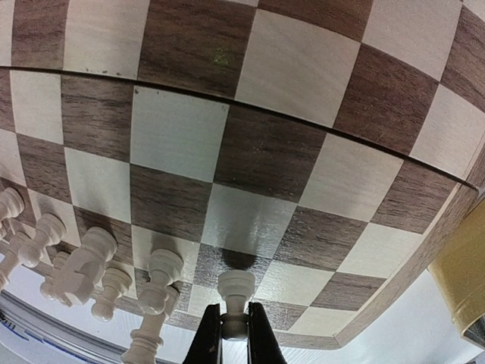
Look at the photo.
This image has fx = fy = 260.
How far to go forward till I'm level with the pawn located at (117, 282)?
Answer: 1 in from the fingertips.
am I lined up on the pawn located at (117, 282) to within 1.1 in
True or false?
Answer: False.
